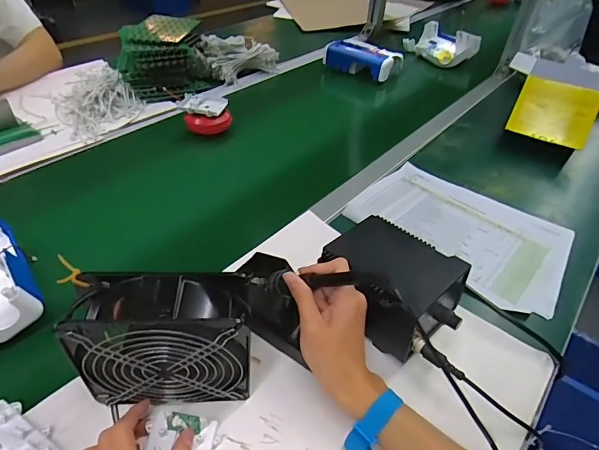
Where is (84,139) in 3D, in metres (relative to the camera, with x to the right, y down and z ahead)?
(-0.395, -0.156, 0.747)

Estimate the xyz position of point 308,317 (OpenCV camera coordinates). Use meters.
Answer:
(0.009, 0.091, 0.401)

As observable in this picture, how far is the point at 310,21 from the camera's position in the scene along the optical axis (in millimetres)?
1333

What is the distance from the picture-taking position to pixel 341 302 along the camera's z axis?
0.40m

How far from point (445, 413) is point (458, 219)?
12.45 inches

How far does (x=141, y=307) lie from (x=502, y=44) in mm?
1128

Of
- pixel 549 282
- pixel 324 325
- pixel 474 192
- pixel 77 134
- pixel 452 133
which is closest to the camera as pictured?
pixel 324 325

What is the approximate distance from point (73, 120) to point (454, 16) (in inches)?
57.02

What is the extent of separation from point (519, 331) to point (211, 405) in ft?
1.19

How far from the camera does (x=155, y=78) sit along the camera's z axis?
864mm

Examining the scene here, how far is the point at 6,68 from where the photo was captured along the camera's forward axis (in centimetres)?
88.6

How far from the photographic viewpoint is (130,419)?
35.2 cm

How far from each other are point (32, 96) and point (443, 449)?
0.97 meters

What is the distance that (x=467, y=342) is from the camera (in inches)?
19.40

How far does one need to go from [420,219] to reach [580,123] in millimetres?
438

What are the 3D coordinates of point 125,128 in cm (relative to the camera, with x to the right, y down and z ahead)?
(-33.4, -18.5, 77.9)

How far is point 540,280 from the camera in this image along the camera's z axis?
1.860 feet

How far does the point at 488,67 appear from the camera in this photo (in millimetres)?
1151

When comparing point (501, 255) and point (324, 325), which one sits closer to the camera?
point (324, 325)

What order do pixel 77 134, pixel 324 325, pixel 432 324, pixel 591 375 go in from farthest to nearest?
pixel 591 375, pixel 77 134, pixel 432 324, pixel 324 325

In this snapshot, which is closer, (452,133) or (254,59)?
(452,133)

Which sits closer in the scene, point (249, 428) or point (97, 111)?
point (249, 428)

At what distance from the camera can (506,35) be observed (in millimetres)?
1053
